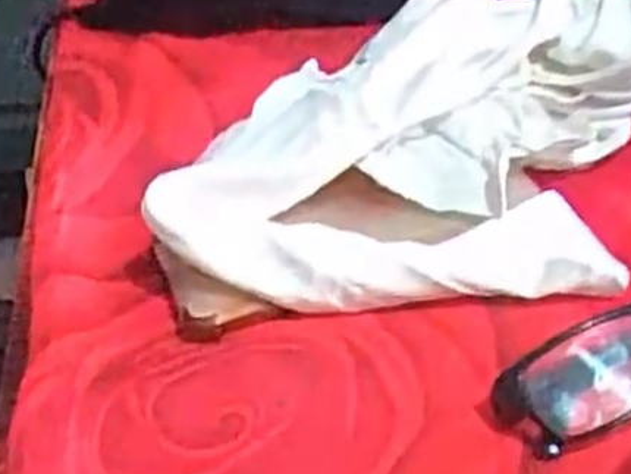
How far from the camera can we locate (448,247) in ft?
1.45

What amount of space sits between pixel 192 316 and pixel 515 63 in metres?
0.18

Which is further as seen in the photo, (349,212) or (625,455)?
(349,212)

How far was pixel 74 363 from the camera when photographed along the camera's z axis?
0.42m

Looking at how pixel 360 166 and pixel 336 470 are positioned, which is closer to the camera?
pixel 336 470

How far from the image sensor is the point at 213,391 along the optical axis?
403mm

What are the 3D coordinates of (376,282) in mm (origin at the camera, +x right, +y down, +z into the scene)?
(24, 18, 431)

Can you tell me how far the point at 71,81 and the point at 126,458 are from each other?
11.85 inches

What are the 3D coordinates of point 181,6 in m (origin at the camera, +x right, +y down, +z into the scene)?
(-0.086, -0.148, 0.716)

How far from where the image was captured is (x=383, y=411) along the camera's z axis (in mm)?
391

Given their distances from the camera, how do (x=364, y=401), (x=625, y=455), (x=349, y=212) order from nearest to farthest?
(x=625, y=455)
(x=364, y=401)
(x=349, y=212)

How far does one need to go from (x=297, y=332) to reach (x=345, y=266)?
1.29 inches

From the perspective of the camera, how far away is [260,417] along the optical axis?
1.281 feet

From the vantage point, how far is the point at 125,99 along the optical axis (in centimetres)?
59.0

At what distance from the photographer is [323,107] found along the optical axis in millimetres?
473

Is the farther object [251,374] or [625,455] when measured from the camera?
[251,374]

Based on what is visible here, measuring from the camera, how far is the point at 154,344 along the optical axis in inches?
17.22

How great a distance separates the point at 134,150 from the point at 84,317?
128mm

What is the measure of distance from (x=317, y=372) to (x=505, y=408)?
74mm

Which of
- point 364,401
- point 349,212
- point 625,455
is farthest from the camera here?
point 349,212

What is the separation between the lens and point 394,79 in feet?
1.56

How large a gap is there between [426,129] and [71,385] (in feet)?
0.61

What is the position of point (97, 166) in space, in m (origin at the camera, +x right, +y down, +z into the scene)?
(-0.106, -0.034, 0.543)
